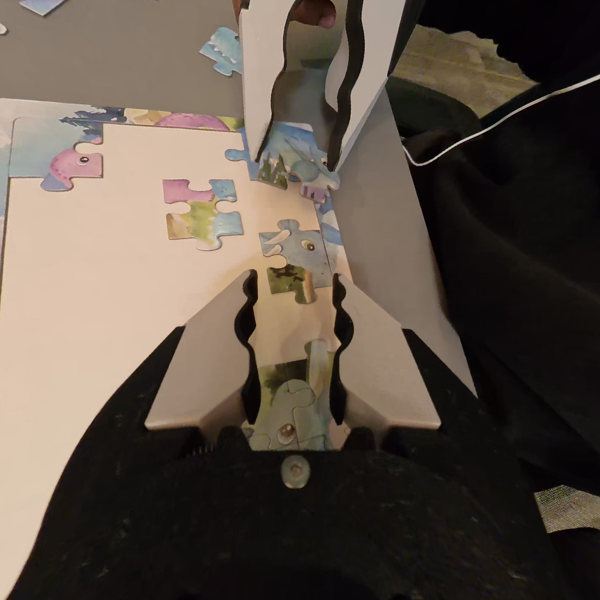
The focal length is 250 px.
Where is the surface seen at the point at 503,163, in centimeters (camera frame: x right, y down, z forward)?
(15.7, -10.5, 19.4)

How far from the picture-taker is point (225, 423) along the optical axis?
2.61 inches

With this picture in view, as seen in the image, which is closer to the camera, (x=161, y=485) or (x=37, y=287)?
(x=161, y=485)

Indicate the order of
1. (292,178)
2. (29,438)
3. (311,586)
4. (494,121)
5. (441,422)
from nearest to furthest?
(311,586) → (441,422) → (29,438) → (292,178) → (494,121)

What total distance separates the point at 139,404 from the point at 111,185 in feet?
0.528

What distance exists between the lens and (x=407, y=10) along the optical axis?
135 millimetres

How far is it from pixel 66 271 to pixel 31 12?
20.6 centimetres

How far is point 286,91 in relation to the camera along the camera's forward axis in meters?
0.226

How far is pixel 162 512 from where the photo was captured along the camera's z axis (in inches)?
1.76

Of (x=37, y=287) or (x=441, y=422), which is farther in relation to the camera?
(x=37, y=287)

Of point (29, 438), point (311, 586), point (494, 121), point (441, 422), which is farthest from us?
point (494, 121)

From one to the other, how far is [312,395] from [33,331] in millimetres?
155

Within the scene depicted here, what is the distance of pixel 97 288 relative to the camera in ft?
0.473

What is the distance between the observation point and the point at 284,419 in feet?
0.488

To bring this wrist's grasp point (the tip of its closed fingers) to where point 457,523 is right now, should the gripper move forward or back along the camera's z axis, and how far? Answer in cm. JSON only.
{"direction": "back", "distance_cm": 10.9}

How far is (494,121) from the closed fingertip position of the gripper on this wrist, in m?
0.236

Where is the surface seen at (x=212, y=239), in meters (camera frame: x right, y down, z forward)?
(-0.059, -0.041, 0.169)

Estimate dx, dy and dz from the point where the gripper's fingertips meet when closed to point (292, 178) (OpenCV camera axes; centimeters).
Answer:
(-0.6, -8.2, 4.7)

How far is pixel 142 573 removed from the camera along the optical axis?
38 mm

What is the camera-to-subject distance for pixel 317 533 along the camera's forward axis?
0.139ft

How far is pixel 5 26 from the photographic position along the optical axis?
0.575ft

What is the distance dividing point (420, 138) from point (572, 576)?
412mm

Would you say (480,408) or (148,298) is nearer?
(480,408)

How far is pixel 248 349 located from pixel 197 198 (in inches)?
5.31

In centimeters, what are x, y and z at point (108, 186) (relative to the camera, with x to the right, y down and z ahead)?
(-12.4, -7.3, 16.2)

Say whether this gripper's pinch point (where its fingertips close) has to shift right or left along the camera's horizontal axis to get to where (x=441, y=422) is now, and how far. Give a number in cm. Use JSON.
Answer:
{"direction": "right", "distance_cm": 3.6}

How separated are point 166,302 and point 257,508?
0.133 metres
